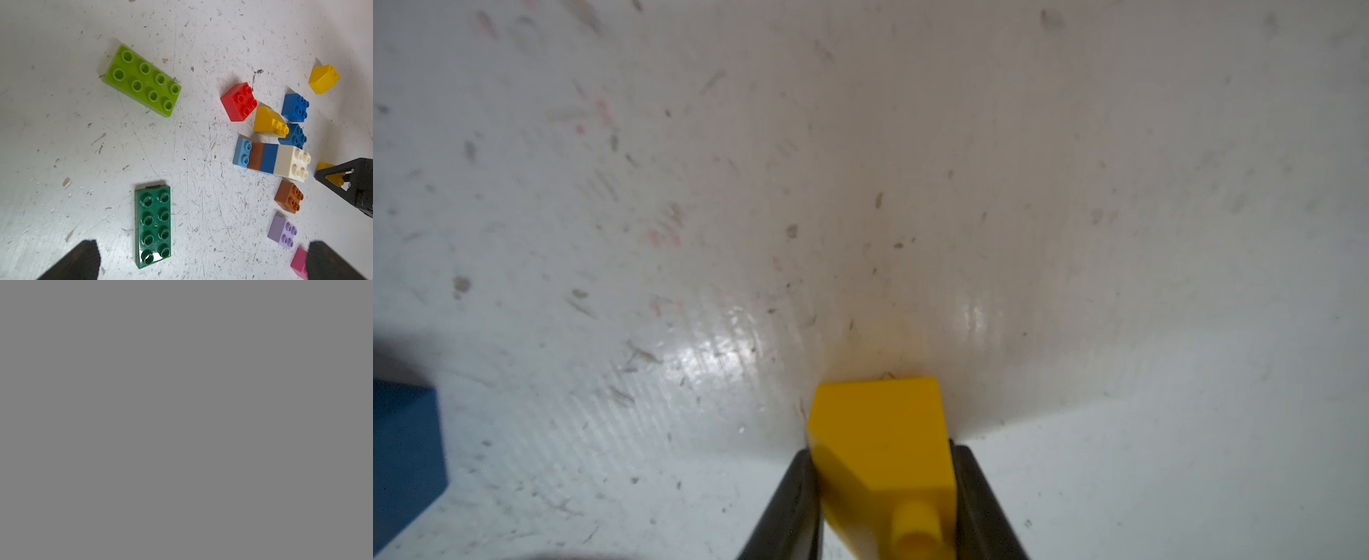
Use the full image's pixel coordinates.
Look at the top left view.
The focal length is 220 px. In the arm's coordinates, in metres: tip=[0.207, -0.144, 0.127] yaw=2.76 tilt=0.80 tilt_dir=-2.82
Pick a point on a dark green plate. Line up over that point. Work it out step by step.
Dark green plate: pixel (152, 225)
Going straight down, the gripper lands at: (119, 194)
Offset right in the image ≈ 0.026 m
Offset up in the image ≈ -0.028 m
Image right, in the arm's axes = (cos(yaw), sin(yaw)) = (cos(2.76), sin(2.76)) = (-0.928, 0.372)
Image up, in the arm's axes = (-sin(yaw), cos(yaw)) = (-0.372, -0.928)
Move = offset right × image right + offset up × image up = 0.026 × (-0.928, 0.372) + (-0.028) × (-0.372, -0.928) = (-0.014, 0.036) m
Target = tip + move = (0.207, -0.144) + (-0.014, 0.036) = (0.193, -0.108) m
Distance to move = √((-0.014)² + 0.036²) = 0.039 m
Lined up before the move (within 0.02 m)? 0.039 ≥ 0.02, so no
